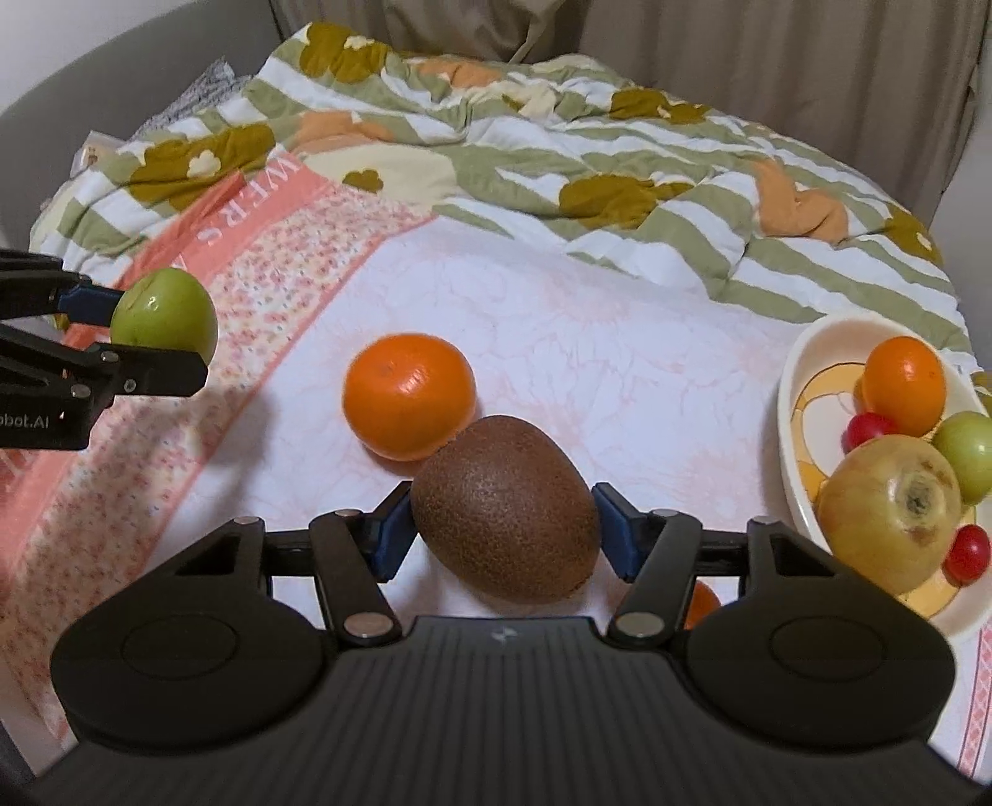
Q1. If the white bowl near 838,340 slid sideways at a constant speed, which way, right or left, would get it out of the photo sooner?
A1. Right.

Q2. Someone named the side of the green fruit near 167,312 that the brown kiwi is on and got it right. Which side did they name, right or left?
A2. Right.

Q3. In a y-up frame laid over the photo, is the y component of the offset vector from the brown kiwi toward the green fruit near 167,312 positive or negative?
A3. Positive.

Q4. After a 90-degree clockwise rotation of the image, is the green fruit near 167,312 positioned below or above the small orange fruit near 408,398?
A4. Above.

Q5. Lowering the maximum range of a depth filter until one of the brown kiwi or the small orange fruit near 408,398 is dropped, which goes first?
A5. The small orange fruit.

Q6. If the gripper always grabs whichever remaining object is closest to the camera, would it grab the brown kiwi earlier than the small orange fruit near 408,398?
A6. Yes.

